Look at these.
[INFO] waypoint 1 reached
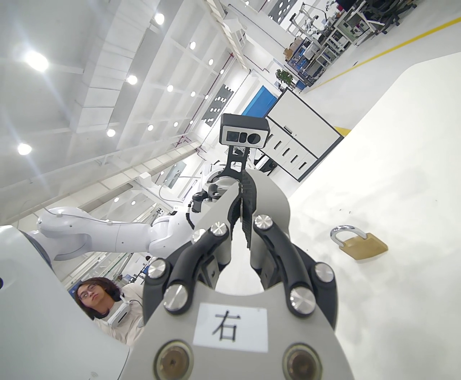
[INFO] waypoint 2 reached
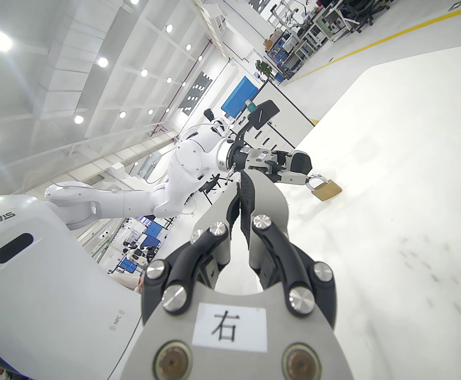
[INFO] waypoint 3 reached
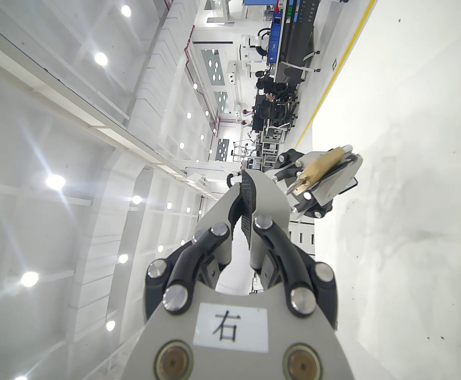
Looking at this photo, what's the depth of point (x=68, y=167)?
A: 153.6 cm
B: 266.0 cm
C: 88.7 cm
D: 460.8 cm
B
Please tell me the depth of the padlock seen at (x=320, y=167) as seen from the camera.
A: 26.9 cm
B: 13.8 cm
B
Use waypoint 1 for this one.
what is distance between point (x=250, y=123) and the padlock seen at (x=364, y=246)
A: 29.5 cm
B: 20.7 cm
B
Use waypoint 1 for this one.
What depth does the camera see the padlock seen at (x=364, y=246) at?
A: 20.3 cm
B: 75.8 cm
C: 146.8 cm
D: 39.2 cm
A
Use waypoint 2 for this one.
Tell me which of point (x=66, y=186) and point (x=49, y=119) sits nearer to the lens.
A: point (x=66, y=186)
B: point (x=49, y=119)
A
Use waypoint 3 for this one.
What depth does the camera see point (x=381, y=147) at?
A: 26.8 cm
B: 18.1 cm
A
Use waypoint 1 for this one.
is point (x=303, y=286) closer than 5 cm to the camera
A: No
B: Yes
A
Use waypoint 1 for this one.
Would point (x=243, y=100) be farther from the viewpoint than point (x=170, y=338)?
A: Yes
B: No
A
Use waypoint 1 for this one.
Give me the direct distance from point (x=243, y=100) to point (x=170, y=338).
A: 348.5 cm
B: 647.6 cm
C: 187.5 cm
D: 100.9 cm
B
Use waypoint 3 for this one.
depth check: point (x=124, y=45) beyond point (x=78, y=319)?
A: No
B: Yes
B
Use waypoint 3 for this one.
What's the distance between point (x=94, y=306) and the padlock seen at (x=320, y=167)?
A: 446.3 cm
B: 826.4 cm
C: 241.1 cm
A
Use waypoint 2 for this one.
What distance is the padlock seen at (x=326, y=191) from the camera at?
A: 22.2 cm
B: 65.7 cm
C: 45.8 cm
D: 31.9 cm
D
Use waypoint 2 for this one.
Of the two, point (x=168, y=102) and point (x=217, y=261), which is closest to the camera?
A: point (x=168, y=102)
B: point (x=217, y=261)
B
